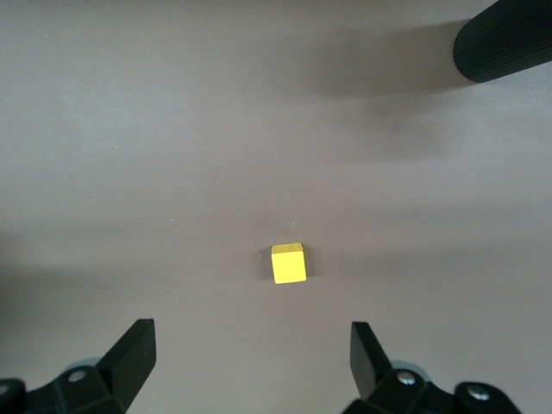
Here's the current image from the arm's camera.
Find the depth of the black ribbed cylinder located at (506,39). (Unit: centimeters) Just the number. 38.3
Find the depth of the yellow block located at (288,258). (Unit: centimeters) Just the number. 51.2
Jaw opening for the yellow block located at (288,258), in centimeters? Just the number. 4.8
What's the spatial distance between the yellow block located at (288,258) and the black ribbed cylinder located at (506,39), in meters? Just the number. 0.391
